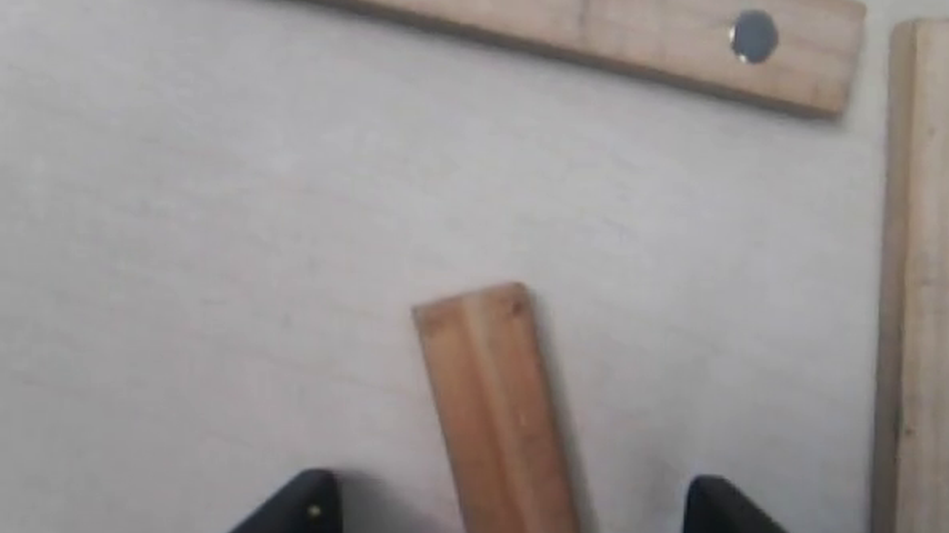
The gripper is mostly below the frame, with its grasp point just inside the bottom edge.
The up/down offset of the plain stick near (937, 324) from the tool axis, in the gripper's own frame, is 2.3 centimetres up.
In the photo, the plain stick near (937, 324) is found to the right of the gripper.
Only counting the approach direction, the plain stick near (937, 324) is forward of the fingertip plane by 2.8 centimetres.
